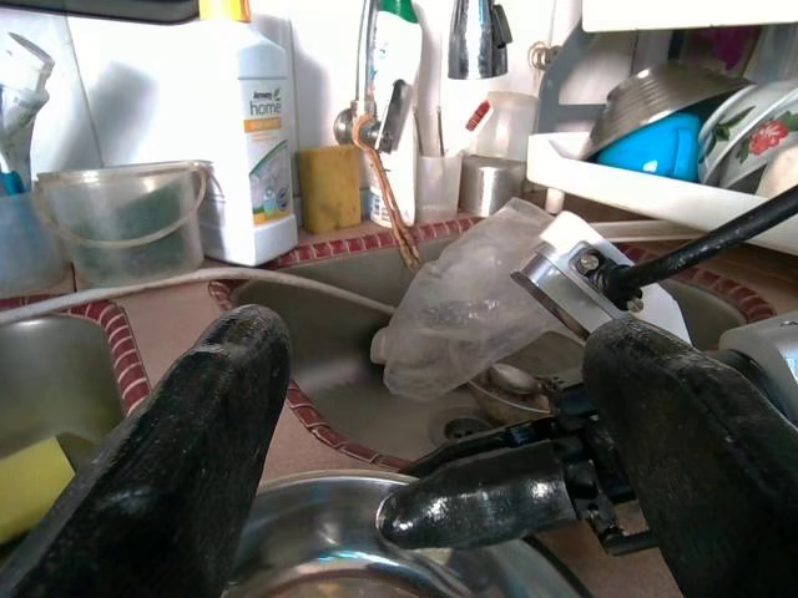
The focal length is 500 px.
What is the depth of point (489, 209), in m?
0.63
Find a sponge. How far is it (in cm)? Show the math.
Location: (328, 168)
Edges: (327, 148), (334, 230)
Size in the image = sqrt((334 - 327)**2 + (230 - 148)**2) = 82 px
Real size ~ 8.8 cm
Distance from the camera = focal length * real size / size in the image = 500 * 8.8 / 82 = 53.7 cm
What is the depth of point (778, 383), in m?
0.16
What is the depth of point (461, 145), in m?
0.61
